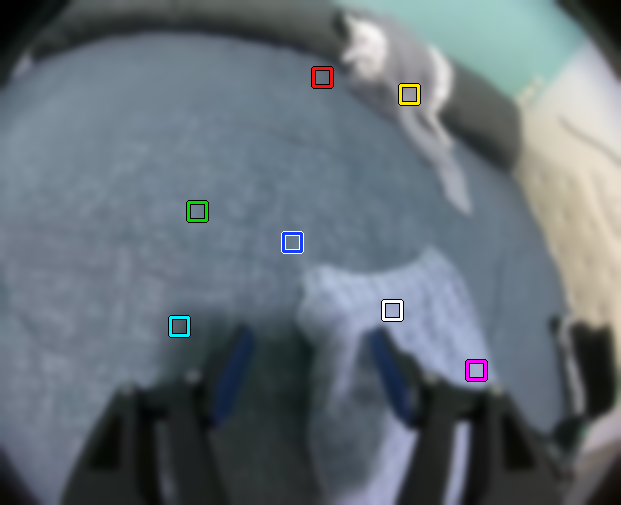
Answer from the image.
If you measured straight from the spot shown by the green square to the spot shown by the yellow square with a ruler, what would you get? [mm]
579

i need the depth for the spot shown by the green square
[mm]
150

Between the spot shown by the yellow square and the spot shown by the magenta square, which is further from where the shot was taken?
spot shown by the yellow square

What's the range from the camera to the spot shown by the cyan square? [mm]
115

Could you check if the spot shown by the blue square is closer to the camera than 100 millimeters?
nope

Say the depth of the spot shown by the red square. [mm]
376

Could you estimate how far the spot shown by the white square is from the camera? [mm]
165

